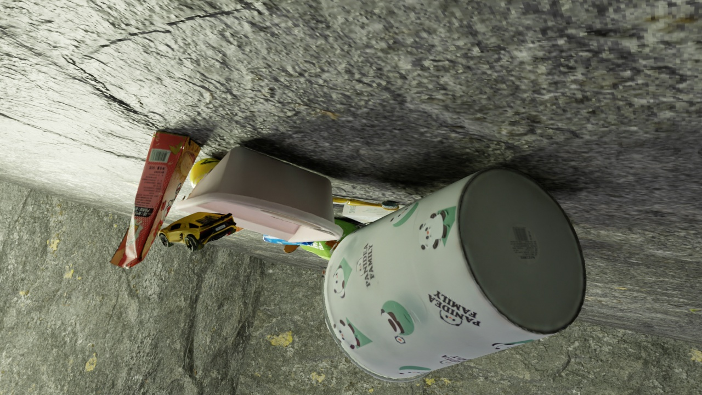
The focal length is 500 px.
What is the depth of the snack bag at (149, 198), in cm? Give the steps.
Endpoints: (181, 135), (116, 265)
Physical size: about 21.7 cm
Size in the image = sqrt((181 - 116)^2 + (265 - 135)^2) = 145 px
Depth = focal length * physical size / size in the image = 500 * 21.7 / 145 = 74.8 cm
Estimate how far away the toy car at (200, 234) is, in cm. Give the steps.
Endpoints: (165, 246), (231, 214)
Physical size: about 10.8 cm
Size in the image = sqrt((231 - 165)^2 + (246 - 214)^2) = 73 px
Depth = focal length * physical size / size in the image = 500 * 10.8 / 73 = 74.0 cm
